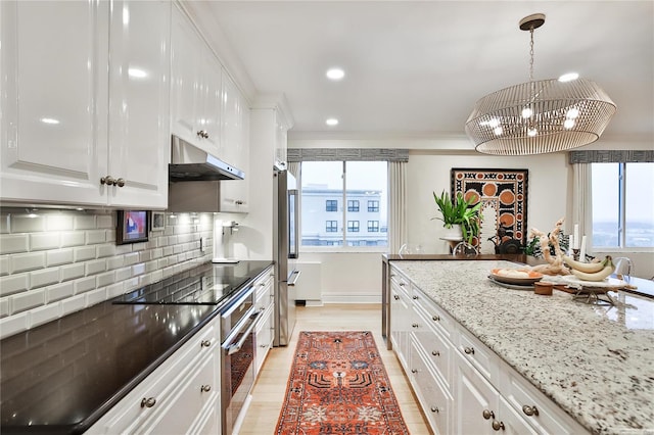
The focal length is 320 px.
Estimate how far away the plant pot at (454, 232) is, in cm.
477.3
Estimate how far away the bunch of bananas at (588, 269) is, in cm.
167.8
